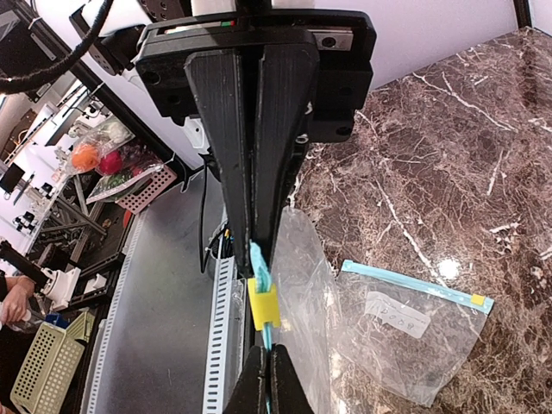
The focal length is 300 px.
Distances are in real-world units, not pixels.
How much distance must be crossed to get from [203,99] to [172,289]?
0.534m

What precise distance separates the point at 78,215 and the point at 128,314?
123.88 inches

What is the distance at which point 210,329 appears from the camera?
0.441 m

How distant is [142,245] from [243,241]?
0.735m

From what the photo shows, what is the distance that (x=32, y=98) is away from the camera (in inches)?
25.67

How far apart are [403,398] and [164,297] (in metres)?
0.474

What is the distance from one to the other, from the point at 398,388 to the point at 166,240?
0.589m

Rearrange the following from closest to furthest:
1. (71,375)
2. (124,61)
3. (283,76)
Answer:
(283,76)
(124,61)
(71,375)

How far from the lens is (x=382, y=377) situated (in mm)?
264

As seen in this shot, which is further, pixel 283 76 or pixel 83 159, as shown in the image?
pixel 83 159

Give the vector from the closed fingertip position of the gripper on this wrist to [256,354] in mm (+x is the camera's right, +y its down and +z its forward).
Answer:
(-4, -7, -10)

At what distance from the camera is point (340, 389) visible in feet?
0.926

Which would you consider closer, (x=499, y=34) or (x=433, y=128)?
(x=433, y=128)

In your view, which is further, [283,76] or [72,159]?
[72,159]

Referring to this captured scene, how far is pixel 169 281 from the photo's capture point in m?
0.578

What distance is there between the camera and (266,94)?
3.67 inches

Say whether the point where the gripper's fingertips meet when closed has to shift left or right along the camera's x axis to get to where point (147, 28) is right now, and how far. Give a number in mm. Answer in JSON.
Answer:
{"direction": "left", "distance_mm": 53}

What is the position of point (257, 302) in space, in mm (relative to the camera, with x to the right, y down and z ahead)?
(-4, 32, 98)

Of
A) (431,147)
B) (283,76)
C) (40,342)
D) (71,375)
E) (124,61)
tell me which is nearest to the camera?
(283,76)

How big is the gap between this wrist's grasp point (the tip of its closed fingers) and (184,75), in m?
0.112

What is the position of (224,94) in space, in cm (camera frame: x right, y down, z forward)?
(-1.4, -3.8, 9.4)

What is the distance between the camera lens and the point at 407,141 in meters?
0.446

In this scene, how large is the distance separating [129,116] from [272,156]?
2.351 ft

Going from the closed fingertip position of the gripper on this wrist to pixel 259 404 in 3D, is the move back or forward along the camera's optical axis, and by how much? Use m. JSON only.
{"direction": "back", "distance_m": 0.033}

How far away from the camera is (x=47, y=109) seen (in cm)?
329.5

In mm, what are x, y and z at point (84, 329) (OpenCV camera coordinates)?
(-844, 560, 1108)

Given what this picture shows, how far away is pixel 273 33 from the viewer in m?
0.095
